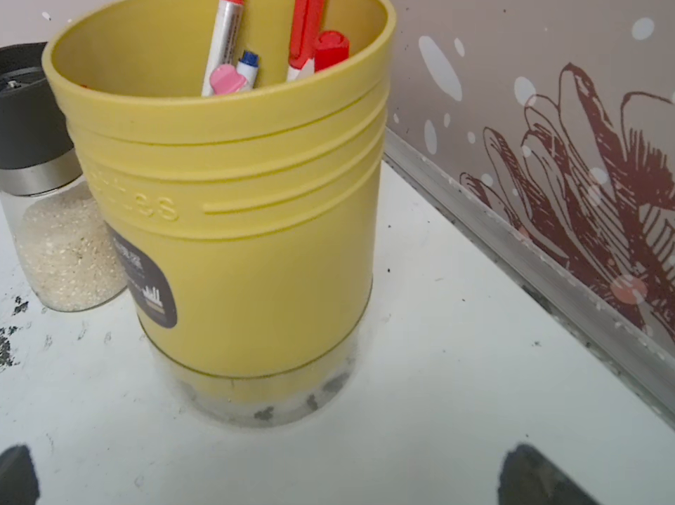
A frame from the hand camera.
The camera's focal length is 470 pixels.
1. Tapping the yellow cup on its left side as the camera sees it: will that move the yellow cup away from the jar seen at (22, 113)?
Yes
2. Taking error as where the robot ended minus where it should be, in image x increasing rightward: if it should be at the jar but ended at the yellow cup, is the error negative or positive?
Positive
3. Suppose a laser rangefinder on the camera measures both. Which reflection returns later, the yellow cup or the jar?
The jar
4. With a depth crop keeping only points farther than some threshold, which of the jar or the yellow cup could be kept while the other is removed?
The jar
